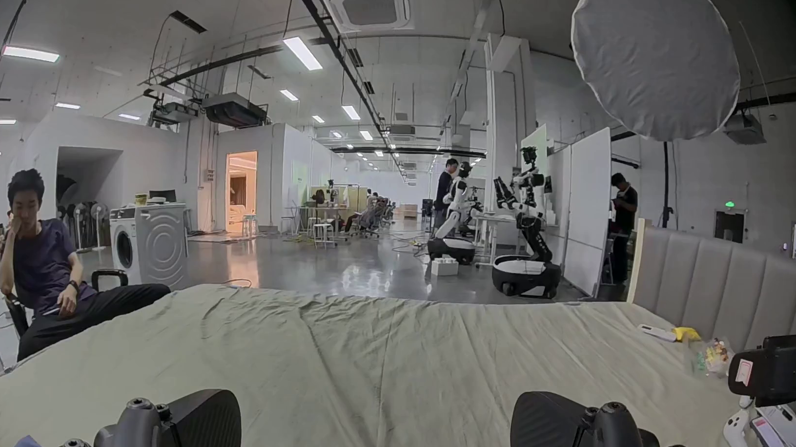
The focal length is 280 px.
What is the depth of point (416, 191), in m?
7.218
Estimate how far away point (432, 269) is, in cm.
343.2
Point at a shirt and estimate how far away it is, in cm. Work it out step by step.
Position in the image: (447, 176)
Endpoints: (439, 210), (447, 171)
Apparent size = sqrt((447 - 439)^2 + (210 - 171)^2) = 40 px
Physical size ≈ 66.5 cm
Depth = focal length * physical size / apparent size = 280 * 66.5 / 40 = 465.5 cm
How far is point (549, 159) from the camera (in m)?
3.517
